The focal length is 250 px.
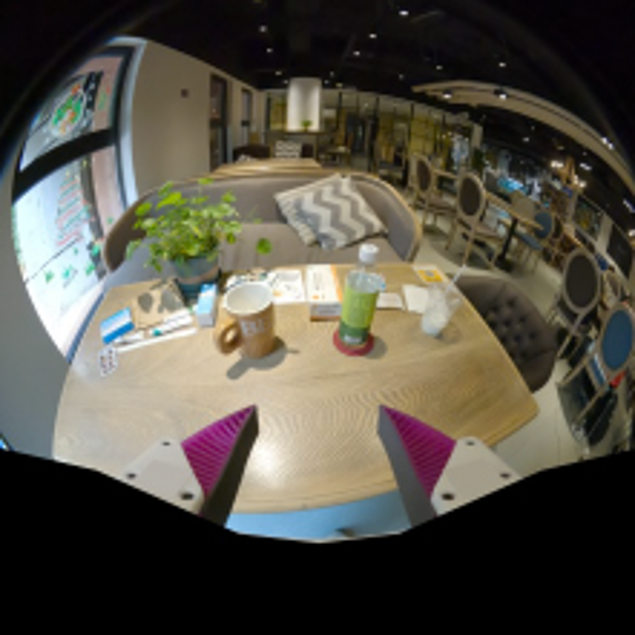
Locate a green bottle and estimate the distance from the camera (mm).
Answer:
(360, 300), 428 mm

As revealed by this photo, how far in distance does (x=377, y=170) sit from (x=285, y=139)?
99.12 inches

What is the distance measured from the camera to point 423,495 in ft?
0.21

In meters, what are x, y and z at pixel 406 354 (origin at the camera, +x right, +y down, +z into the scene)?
(0.191, 0.080, 0.512)

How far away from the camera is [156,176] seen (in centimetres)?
155.3

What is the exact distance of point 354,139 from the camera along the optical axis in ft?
15.82

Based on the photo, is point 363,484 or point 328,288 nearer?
point 363,484

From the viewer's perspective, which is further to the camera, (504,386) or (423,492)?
(504,386)

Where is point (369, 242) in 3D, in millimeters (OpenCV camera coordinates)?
(289, -418, 1345)

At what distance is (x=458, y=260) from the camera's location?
247.4 cm

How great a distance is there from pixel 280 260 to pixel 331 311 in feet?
2.35

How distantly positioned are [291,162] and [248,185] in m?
1.48

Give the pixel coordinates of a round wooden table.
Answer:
[314, 397]

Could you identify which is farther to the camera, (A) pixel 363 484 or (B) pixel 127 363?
(B) pixel 127 363

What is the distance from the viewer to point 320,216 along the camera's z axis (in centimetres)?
127.7

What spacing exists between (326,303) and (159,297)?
1.419 feet

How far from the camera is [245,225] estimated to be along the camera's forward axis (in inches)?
57.03

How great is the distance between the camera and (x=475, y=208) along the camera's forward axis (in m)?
1.94

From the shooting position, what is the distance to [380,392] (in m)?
0.44
